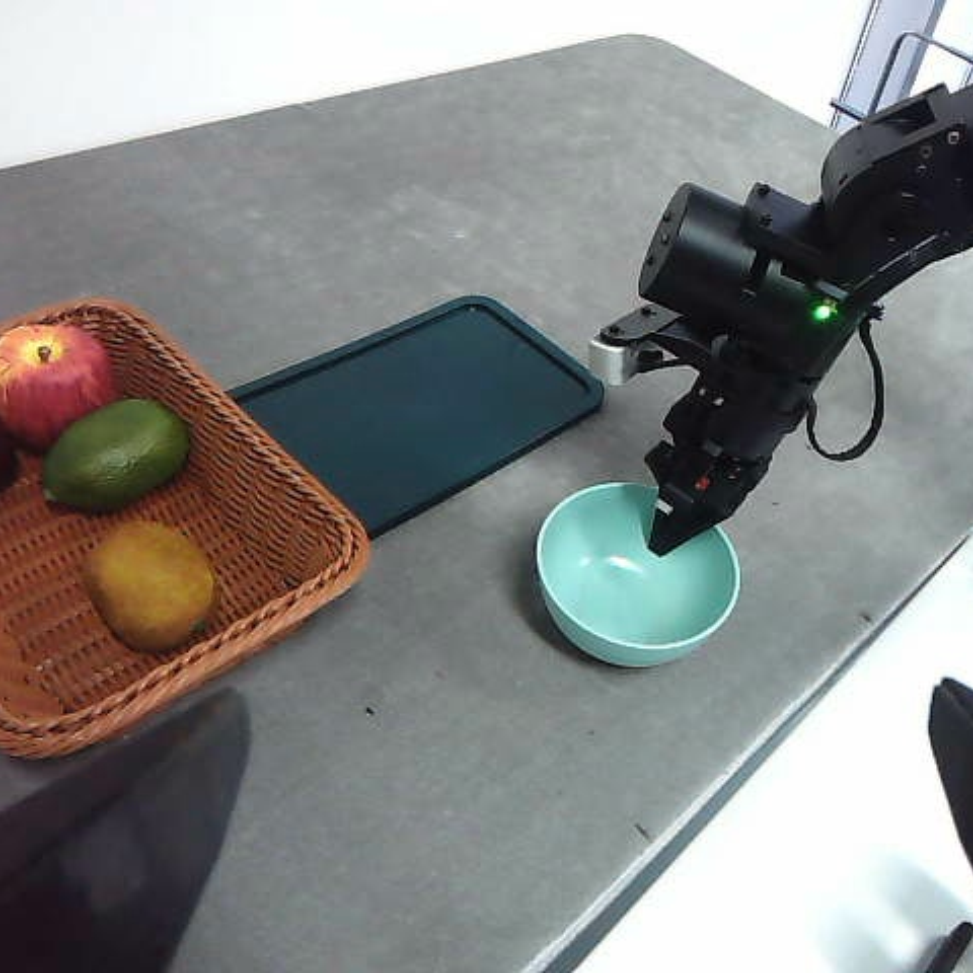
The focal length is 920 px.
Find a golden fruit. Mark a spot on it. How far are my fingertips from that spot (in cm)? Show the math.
Where the fingertips would meet: pixel (600, 708), depth ≈ 12.3 cm
Golden fruit: pixel (148, 580), depth ≈ 46.9 cm
Forward = object depth - fingertip depth = 46.9 - 12.3 = 34.6 cm
Right of the fingertips ≈ -22.6 cm
Down from the fingertips ≈ 1.8 cm
Distance = sqrt(forward^2 + right^2 + down^2) = sqrt(34.6^2 + (-22.6)^2 + 1.8^2) = 41.4 cm
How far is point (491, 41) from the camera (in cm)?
111.4
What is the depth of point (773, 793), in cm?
50.8
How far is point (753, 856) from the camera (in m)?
0.481
